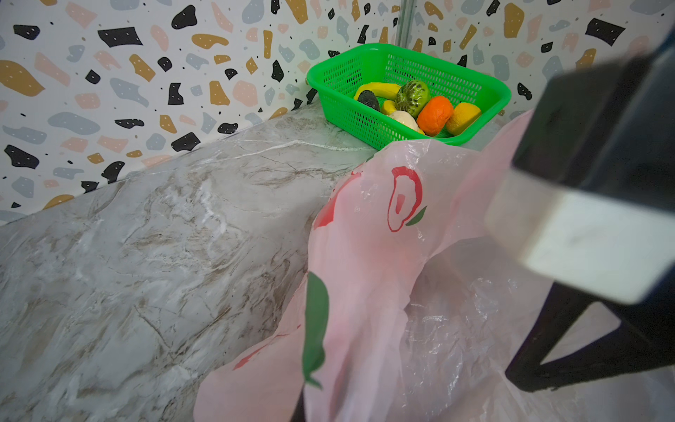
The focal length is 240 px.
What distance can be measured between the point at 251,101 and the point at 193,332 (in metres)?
0.48

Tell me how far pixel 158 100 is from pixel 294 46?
0.31m

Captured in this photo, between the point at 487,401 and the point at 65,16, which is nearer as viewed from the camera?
the point at 487,401

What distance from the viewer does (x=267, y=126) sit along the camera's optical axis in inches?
22.10

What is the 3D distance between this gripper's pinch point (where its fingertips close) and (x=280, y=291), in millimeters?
251

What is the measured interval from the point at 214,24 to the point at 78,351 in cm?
52.9

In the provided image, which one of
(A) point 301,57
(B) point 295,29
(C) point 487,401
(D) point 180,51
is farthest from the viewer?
(A) point 301,57

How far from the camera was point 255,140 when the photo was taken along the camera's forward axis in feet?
1.74

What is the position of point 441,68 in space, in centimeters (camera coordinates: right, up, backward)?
(24.3, 31.8, -52.9)

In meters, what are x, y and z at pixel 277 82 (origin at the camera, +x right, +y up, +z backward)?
(-0.138, 0.316, -0.582)

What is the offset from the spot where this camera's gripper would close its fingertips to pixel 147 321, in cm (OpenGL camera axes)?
(-24.5, -7.5, -21.6)

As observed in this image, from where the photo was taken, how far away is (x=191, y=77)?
0.47 metres

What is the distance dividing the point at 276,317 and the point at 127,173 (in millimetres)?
454

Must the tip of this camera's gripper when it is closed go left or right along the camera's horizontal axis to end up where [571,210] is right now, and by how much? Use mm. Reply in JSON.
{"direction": "right", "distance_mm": 50}

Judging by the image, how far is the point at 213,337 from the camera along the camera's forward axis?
0.30 metres

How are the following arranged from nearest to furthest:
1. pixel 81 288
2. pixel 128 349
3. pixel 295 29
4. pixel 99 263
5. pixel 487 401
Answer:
pixel 487 401
pixel 128 349
pixel 81 288
pixel 99 263
pixel 295 29

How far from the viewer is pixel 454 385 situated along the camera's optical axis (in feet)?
0.84

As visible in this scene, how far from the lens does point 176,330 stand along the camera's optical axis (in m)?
0.30

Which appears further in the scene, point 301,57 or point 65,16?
point 301,57

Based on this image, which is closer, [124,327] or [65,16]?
[124,327]

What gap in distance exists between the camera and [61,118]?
1.288ft

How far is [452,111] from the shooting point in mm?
489

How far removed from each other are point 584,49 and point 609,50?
3.5cm

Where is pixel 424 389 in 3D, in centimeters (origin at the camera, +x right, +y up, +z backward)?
(9.9, -17.2, -25.7)

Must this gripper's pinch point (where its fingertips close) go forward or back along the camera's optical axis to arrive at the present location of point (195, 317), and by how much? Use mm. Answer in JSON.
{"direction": "forward", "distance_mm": 218}

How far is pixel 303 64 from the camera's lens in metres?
0.59

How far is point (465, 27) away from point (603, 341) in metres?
0.71
